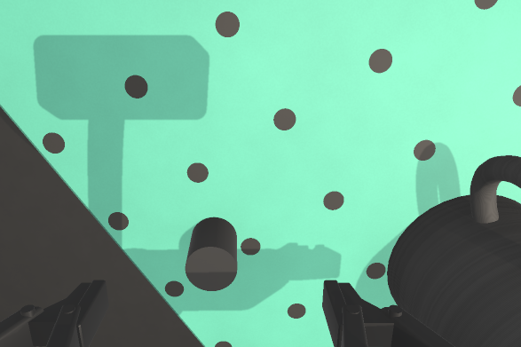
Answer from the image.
Determine whether the mug @ (468, 274) is within 4.2cm of the end-effector fingertips.
no
Determine whether the cap @ (212, 255) is within 3cm of the end-effector fingertips.
yes
Determine whether the surface at (273, 11) is within 9cm of the end-effector fingertips.
no
Determine whether the surface at (252, 168) is within 10cm of the end-effector fingertips.
yes
